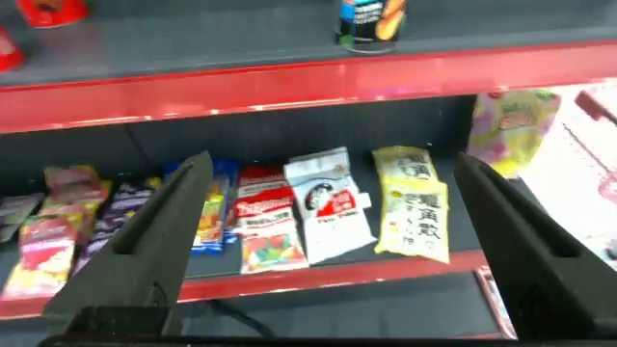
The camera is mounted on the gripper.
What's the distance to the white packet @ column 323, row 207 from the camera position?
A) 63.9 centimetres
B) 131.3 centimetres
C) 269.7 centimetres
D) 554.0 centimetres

A) 63.9 centimetres

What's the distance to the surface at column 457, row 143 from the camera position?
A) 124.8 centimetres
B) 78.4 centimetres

B) 78.4 centimetres

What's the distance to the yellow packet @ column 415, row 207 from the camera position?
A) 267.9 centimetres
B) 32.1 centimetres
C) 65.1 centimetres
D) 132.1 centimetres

C) 65.1 centimetres

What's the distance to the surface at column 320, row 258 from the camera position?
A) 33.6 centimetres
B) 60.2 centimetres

B) 60.2 centimetres

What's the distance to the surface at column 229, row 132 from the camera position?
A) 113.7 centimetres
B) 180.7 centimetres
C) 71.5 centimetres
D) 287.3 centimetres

C) 71.5 centimetres

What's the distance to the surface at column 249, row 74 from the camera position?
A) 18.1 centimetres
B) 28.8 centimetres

B) 28.8 centimetres

